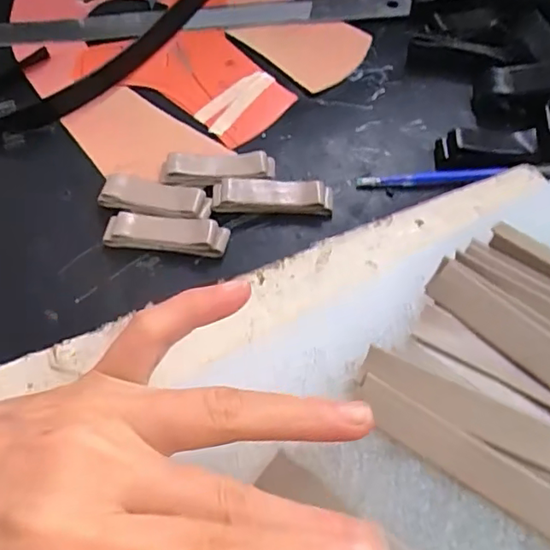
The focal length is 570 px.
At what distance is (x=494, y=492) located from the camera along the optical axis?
19.3cm

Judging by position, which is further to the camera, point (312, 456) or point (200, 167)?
point (200, 167)

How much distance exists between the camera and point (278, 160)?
33.5 cm

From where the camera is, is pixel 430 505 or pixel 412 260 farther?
pixel 412 260

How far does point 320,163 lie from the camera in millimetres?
339

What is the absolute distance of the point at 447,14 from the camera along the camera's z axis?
0.396 meters

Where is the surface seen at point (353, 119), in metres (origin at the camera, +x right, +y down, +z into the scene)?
(0.049, -0.097, 0.356)

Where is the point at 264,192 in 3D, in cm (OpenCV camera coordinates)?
(-0.6, -4.5, 31.4)

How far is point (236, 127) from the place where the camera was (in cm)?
35.8

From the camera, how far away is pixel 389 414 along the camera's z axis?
0.205 meters

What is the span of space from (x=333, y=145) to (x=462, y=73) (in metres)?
0.101

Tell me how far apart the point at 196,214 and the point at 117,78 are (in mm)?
132

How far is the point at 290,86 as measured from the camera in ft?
1.218

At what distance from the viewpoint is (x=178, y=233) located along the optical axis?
0.306 m

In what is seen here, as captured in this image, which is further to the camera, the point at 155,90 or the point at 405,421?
the point at 155,90

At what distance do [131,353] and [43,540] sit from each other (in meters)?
0.061

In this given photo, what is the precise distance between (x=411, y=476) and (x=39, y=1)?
0.480m

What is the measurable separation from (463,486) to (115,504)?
116mm

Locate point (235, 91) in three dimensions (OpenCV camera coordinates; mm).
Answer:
(-26, -119, 371)

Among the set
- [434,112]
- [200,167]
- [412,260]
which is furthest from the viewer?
[434,112]

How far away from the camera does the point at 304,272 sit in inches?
10.63

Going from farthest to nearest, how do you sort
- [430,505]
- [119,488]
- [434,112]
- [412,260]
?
[434,112], [412,260], [430,505], [119,488]

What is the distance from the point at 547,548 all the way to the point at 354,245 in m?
0.147
